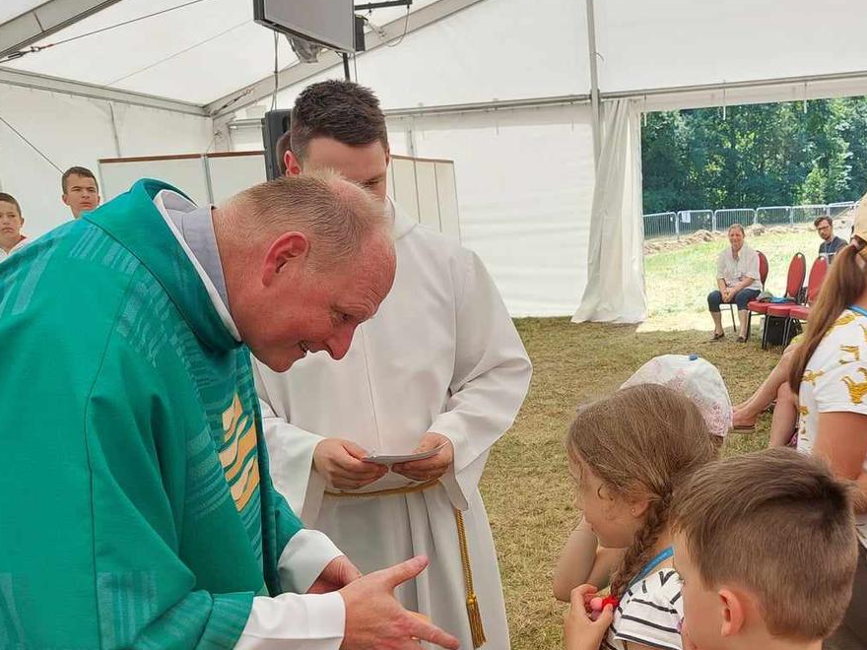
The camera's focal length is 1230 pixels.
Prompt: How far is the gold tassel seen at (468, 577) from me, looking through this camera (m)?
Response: Roughly 2.36 metres.

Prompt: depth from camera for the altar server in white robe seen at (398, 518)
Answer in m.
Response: Roughly 2.31 metres.

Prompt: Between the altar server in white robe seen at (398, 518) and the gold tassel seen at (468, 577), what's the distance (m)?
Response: Roughly 0.18 metres.

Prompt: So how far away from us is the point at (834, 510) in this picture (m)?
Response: Roughly 1.39 metres.

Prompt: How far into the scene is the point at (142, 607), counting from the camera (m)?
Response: Roughly 1.35 metres.

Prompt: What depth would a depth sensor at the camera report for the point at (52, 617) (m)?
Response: Roughly 1.32 metres.

